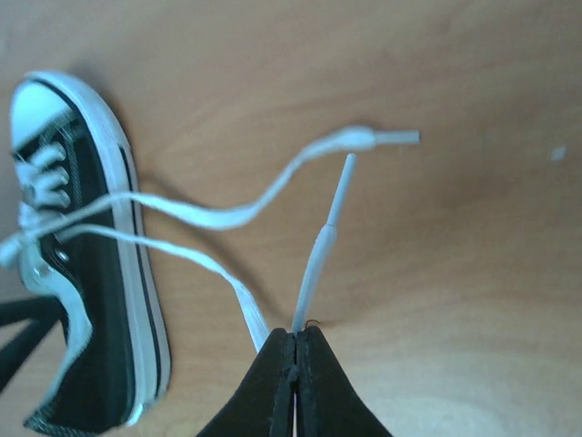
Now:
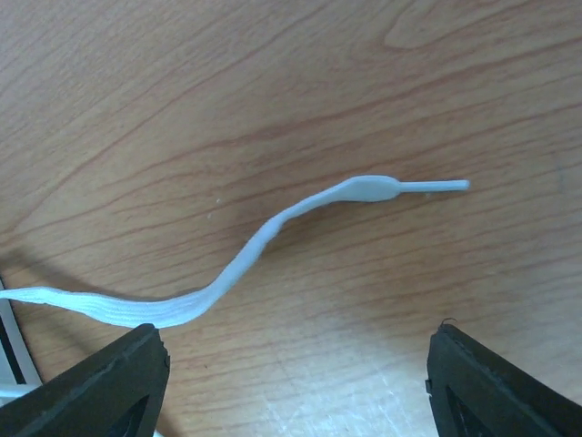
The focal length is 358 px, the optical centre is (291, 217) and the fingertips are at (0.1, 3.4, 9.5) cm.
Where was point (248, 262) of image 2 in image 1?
[280, 186]
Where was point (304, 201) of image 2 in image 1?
[319, 148]
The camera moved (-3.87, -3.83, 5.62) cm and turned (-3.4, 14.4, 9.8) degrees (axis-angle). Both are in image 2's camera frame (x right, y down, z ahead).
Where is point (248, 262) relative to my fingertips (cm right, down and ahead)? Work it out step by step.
Match in image 1: (280, 186)
Lens distortion: small
Corrected for the turn = (280, 186) rotated by (3.4, -14.4, -9.8) degrees = (180, 173)
Shift in y = 173 - 262 = -89 px
Pixels from centre = 173 - 217 = -44 px
Depth = (focal length · move down - pixels from centre · move ahead) / shift = (358 · (-3.83) - (-44) · 5.62) / (-89) = (-1371.14 - (-247.28)) / (-89) = -1123.86 / (-89) = 12.6 cm
Right of the camera = (x - centre x) · depth / focal length = (248 - 291) · 12.6 / 358 = -1.5 cm
Down from the camera = (y - centre y) · depth / focal length = (262 - 217) · 12.6 / 358 = 1.6 cm
Offset = (right, down, depth) - fingertips = (-1.5, 1.6, 12.6) - (0.1, 3.4, 9.5) = (-1.6, -1.8, 3.1) cm
If I closed now, would that point be between the fingertips? no
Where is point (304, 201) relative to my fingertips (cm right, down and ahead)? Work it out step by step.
Match in image 1: (319, 148)
Lens distortion: small
Corrected for the turn = (319, 148) rotated by (3.4, -14.4, -9.8) degrees = (214, 128)
Shift in x = 214 - 304 = -90 px
Pixels from centre = 214 - 291 = -77 px
Depth = (focal length · move right - pixels from centre · move ahead) / shift = (358 · (-3.87) - (-77) · 5.62) / (-90) = (-1385.46 - (-432.74)) / (-90) = -952.72 / (-90) = 10.6 cm
Right of the camera = (x - centre x) · depth / focal length = (304 - 291) · 10.6 / 358 = 0.4 cm
Down from the camera = (y - centre y) · depth / focal length = (201 - 217) · 10.6 / 358 = -0.5 cm
Offset = (right, down, depth) - fingertips = (0.4, -0.5, 10.6) - (0.1, 3.4, 9.5) = (0.3, -3.9, 1.1) cm
If I closed now, would that point be between the fingertips? no
